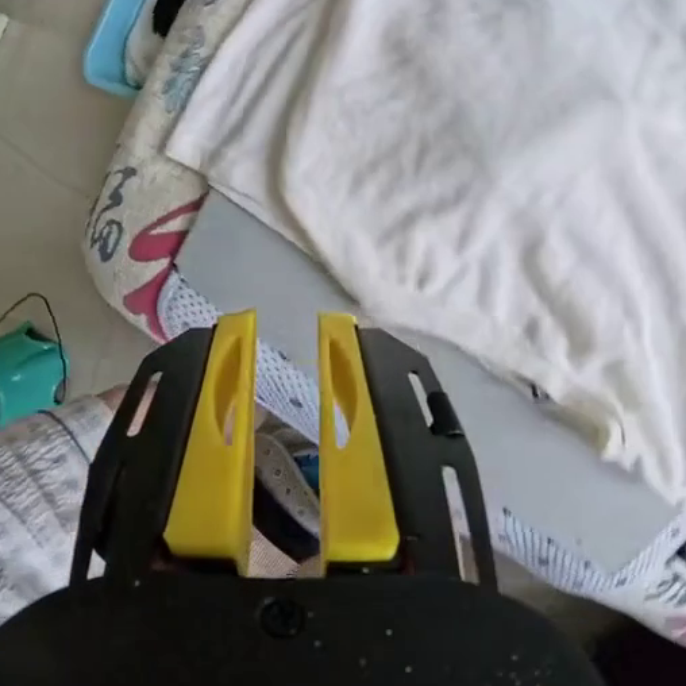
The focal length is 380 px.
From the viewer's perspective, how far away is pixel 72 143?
854 mm

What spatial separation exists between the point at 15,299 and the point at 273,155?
1.39 meters

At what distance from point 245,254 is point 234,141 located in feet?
0.28

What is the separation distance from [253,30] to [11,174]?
138.7 centimetres

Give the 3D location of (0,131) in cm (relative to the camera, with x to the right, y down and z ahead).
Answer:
(-127.9, -81.4, 91.4)

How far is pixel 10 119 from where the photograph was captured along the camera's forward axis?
893 mm

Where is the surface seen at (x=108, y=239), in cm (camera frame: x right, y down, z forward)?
(-20.7, -9.2, 28.7)

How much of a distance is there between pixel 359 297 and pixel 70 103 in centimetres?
123.6

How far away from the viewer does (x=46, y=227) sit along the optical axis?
941mm

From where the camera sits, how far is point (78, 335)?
0.99 meters

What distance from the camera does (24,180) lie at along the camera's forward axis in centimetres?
92.8

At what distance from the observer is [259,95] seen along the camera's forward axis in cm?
22.8

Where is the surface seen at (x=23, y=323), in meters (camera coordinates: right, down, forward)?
(-1.135, -0.062, 1.044)

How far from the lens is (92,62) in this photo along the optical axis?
46.0cm

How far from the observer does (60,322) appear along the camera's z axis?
1.00 m

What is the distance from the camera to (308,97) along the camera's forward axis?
21.9cm

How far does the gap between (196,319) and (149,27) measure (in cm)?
53.1
